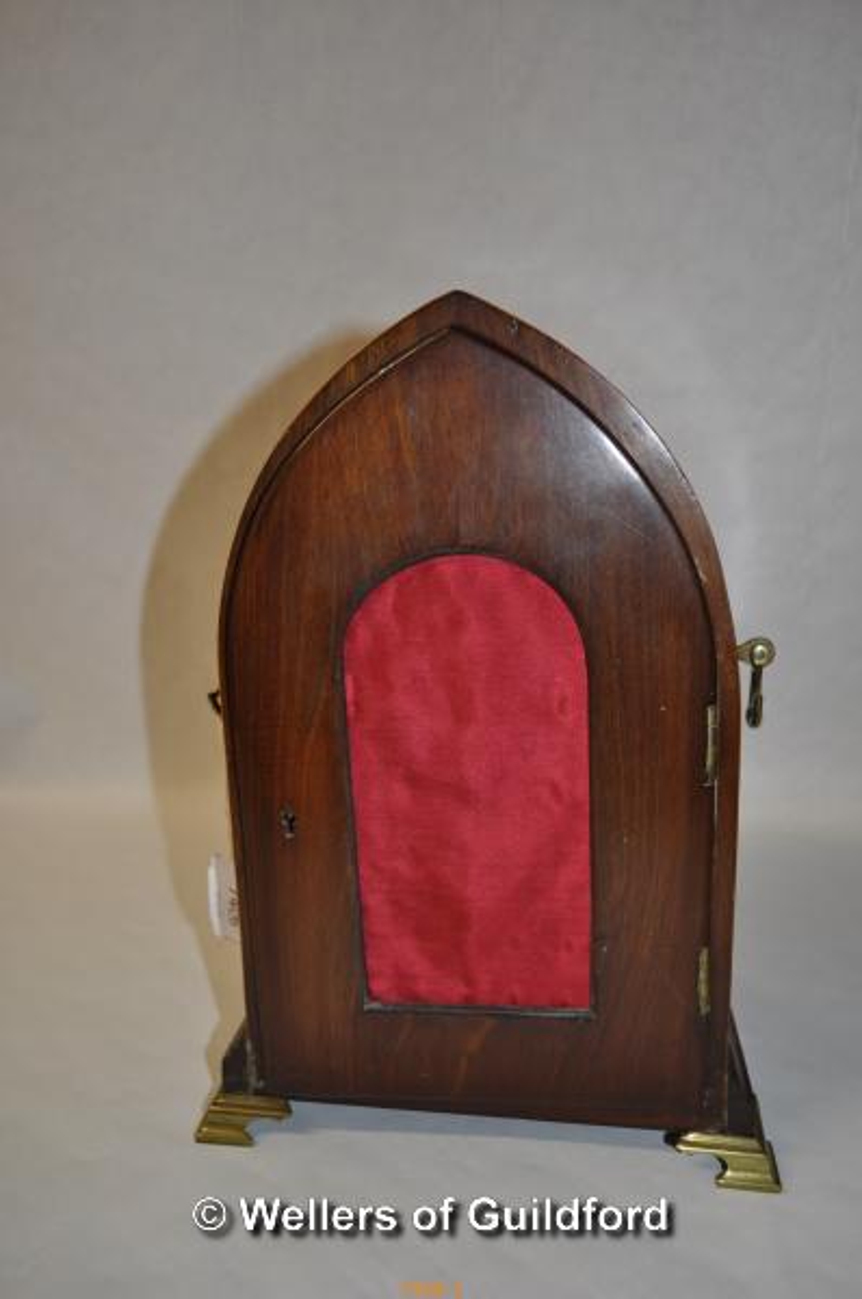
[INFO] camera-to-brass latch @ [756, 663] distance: 86.0 centimeters
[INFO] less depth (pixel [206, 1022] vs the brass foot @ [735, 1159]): the brass foot @ [735, 1159]
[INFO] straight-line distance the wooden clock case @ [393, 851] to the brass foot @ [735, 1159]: 22.3 centimeters
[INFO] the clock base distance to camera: 92.8 centimeters
